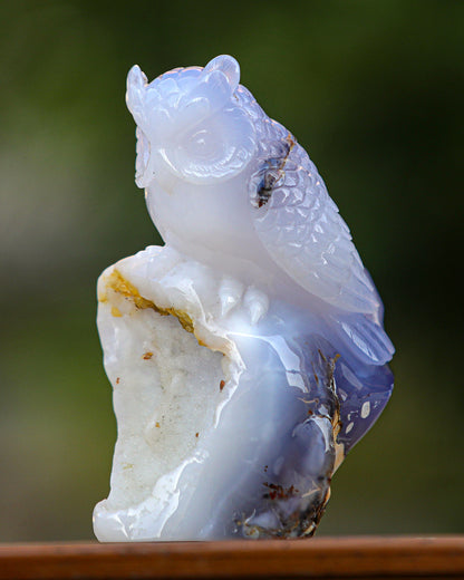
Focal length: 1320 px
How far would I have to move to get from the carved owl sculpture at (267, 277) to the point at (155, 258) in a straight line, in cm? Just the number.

2.5

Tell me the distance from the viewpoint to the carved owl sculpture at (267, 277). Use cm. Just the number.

28.1

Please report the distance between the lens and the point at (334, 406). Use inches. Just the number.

10.8

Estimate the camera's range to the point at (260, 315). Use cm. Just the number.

27.5

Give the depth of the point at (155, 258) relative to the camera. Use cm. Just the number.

28.6

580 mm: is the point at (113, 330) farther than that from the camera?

No

